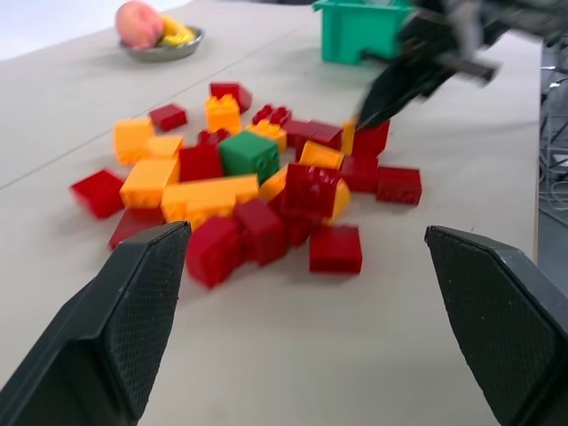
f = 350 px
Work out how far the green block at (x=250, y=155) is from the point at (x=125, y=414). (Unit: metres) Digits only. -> 0.220
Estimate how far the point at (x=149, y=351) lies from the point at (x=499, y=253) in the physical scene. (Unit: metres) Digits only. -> 0.076
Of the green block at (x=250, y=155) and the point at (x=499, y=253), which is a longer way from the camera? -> green block at (x=250, y=155)
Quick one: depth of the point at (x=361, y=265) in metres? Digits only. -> 0.214
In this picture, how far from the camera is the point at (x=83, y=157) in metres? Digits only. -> 0.345
